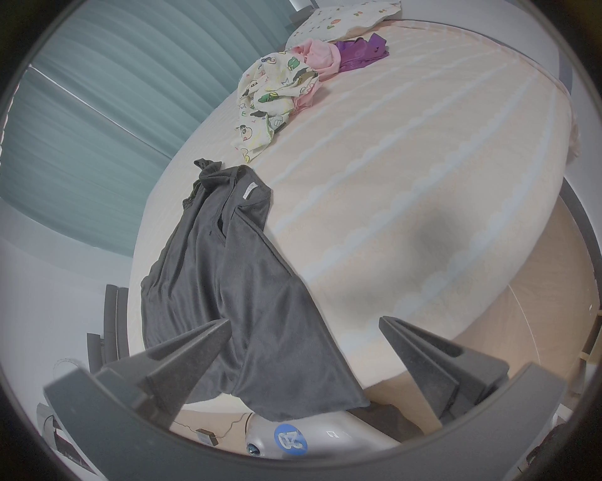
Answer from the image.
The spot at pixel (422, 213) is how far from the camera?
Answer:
13.0 cm.
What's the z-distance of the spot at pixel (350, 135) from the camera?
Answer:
20.1 cm.
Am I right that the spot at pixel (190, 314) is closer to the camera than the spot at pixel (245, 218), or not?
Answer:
No.
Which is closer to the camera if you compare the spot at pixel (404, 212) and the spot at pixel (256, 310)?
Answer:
The spot at pixel (404, 212).
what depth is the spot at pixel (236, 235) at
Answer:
20.2 cm.
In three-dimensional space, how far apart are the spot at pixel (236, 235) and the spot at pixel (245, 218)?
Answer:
2.4 cm.
